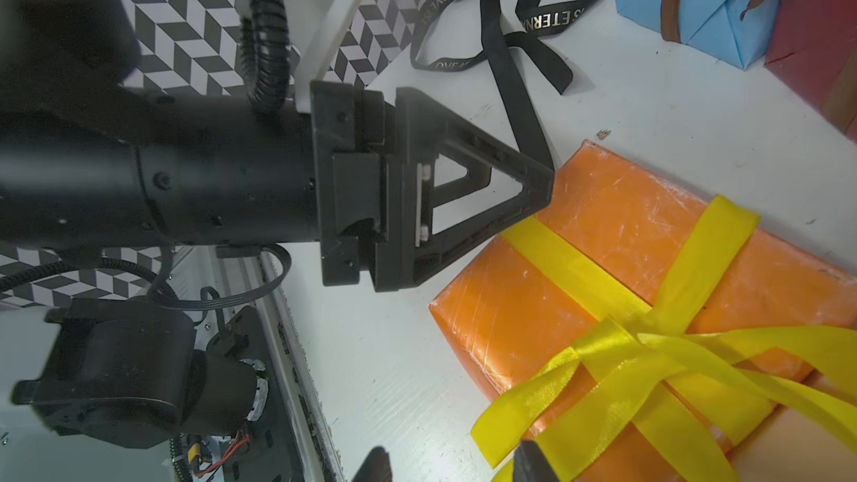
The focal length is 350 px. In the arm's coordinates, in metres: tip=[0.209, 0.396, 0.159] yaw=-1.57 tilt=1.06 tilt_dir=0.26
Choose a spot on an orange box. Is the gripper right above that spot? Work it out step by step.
Orange box: pixel (636, 240)
Where the gripper would land: (536, 475)
Offset right in the image ≈ 0.072 m
Offset up in the image ≈ 0.087 m
Image right, in the arm's axes = (cos(yaw), sin(yaw)) = (cos(-1.57), sin(-1.57)) = (0.001, -1.000)
Image up, in the arm's axes = (-sin(yaw), cos(yaw)) = (1.000, 0.001)
Move = offset right · image right + offset up · image up = 0.072 · (0.001, -1.000) + 0.087 · (1.000, 0.001) = (0.087, -0.072) m
New position = tip + move = (0.209, 0.396) + (0.087, -0.072) = (0.296, 0.324) m
Distance to move = √(0.087² + (-0.072)²) = 0.113 m
Lined up (within 0.02 m)? 0.113 ≥ 0.02, so no
